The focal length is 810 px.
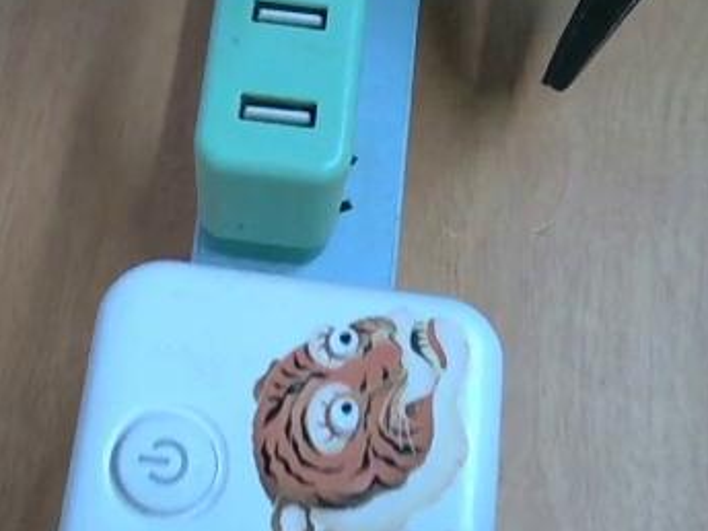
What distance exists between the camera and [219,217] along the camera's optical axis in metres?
0.15

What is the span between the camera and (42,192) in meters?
0.20

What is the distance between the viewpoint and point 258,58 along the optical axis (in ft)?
0.44

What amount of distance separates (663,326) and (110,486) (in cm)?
15.5

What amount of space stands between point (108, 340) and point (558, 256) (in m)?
0.14

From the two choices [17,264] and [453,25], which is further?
[453,25]

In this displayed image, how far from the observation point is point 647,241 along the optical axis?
215 millimetres

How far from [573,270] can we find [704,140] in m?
0.05

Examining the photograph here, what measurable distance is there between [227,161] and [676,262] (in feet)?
0.44

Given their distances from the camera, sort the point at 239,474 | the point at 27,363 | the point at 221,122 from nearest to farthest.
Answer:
the point at 239,474
the point at 221,122
the point at 27,363

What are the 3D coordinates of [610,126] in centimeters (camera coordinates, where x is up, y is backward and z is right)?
(3.7, -22.5, 6.8)

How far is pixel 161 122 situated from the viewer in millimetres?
208

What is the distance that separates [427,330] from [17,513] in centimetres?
11.6

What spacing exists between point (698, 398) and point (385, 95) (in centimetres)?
10.7

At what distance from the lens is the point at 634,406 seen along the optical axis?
20.0 cm

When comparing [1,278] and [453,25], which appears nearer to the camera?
[1,278]

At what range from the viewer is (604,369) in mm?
202

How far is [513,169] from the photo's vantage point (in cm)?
21.7

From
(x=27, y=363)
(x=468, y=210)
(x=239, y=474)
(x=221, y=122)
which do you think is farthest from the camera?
(x=468, y=210)

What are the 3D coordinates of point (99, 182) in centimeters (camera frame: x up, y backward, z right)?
(2.1, -20.1, -6.4)

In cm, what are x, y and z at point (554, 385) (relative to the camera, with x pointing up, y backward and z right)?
(-3.0, -19.9, 4.9)

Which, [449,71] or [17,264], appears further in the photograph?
[449,71]

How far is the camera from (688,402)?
0.664 ft
